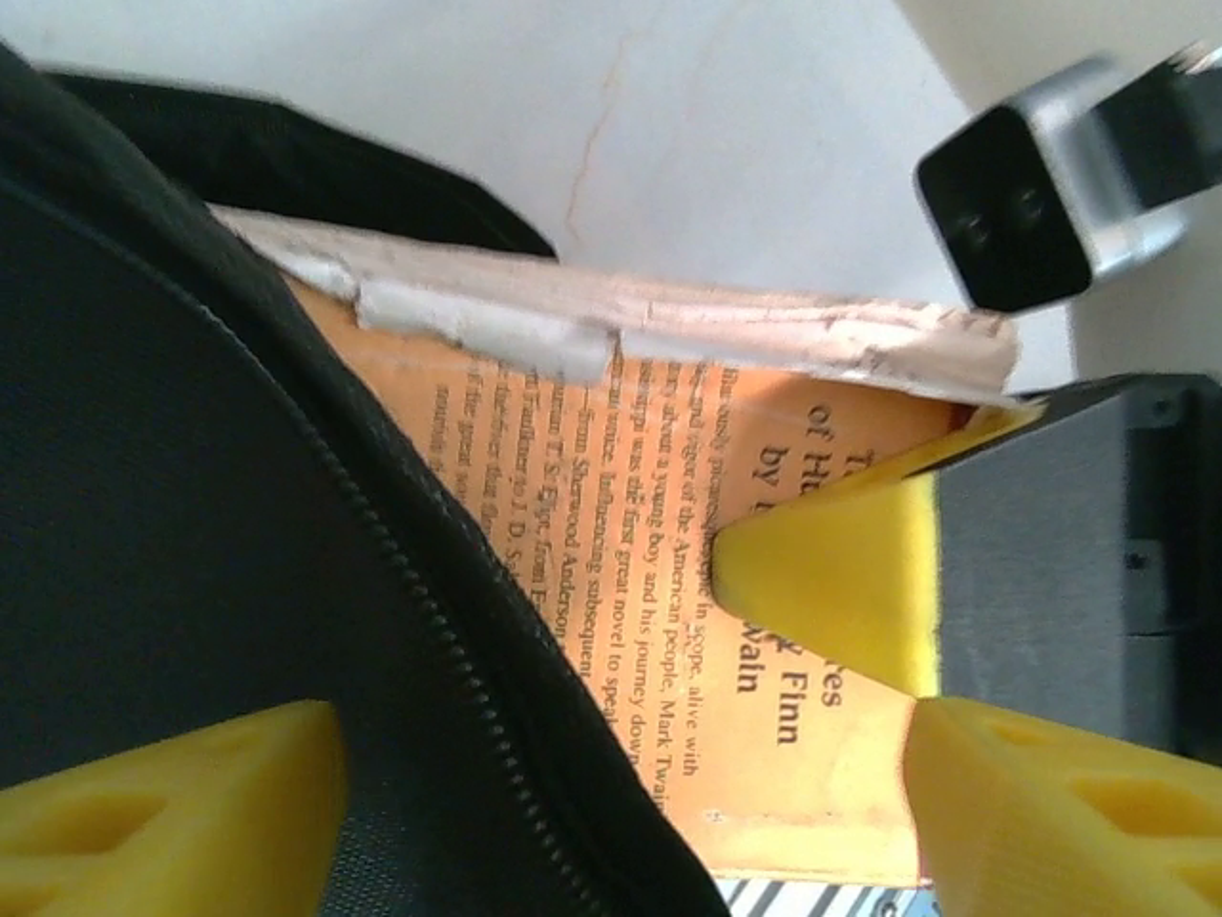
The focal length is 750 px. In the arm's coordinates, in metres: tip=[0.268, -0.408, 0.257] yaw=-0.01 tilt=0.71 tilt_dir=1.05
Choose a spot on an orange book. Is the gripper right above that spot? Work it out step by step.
Orange book: at (573, 459)
Going straight down, the gripper lands at: (404, 614)
Gap right in the picture: about 0.006 m
Gap up in the picture: about 0.039 m
Picture right, in the arm's axes = (cos(yaw), sin(yaw)) = (cos(-0.01), sin(-0.01)) = (1.000, -0.010)
Picture up, in the arm's axes = (-sin(yaw), cos(yaw)) = (0.010, 1.000)
Move = gap right * picture right + gap up * picture up = 0.006 * (1.000, -0.010) + 0.039 * (0.010, 1.000) = (0.006, 0.039) m
Goal = tip + move = (0.268, -0.408) + (0.006, 0.039) = (0.274, -0.369) m
Distance to move = sqrt(0.006^2 + 0.039^2) = 0.039 m
Lined up (within 0.02 m)? 0.039 >= 0.02, so no
